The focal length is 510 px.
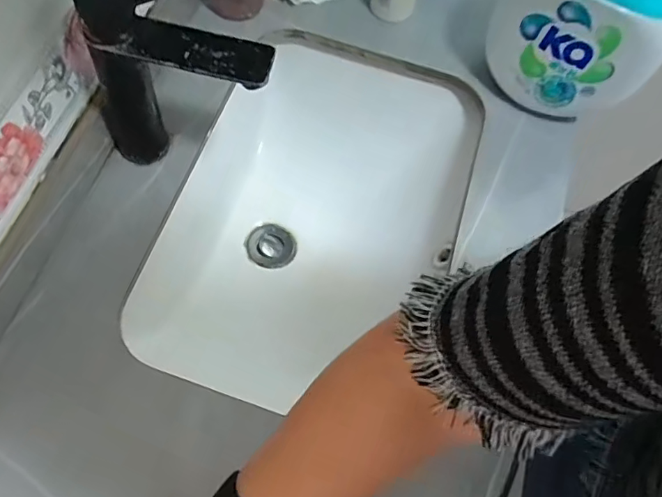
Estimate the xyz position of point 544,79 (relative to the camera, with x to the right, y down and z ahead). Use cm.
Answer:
(21.7, -17.3, 55.8)

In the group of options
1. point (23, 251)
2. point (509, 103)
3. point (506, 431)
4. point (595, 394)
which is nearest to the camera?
point (595, 394)

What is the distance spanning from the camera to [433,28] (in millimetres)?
634

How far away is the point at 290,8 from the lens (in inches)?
25.34

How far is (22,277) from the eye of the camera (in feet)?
1.432

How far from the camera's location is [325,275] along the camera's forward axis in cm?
64.9

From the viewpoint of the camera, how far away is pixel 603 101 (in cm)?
56.6

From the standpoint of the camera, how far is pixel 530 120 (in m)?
0.603

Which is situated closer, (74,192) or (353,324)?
(74,192)

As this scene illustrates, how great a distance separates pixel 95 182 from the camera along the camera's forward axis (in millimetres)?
513

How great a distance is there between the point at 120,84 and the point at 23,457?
1.055ft

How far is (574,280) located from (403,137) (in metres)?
0.479

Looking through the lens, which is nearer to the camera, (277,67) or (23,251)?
(23,251)

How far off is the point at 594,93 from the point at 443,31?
186 mm

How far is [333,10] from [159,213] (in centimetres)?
34.1

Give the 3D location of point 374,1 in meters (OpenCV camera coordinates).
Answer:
(0.049, -0.293, 0.632)

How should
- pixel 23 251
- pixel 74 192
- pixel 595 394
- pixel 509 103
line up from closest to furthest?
pixel 595 394 < pixel 23 251 < pixel 74 192 < pixel 509 103

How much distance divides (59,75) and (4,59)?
0.076 metres

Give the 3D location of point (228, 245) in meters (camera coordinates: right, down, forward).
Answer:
(-0.133, -0.004, 0.657)

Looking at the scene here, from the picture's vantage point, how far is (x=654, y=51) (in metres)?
0.517

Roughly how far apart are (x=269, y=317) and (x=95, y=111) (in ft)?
0.962

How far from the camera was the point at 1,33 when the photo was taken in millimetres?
438

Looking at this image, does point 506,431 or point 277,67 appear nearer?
point 506,431
